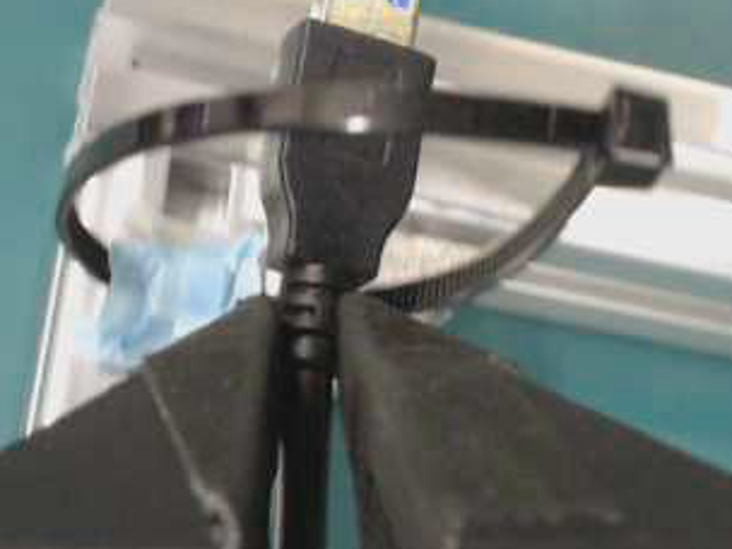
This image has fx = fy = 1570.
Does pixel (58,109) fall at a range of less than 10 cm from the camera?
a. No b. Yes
a
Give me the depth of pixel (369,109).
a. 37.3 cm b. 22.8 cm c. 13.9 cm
c
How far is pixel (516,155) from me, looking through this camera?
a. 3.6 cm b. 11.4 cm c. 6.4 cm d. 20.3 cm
d
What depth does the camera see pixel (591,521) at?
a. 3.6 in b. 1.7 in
a
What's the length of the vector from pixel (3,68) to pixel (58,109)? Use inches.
0.4 in
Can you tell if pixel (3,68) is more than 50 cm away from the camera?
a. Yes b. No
b
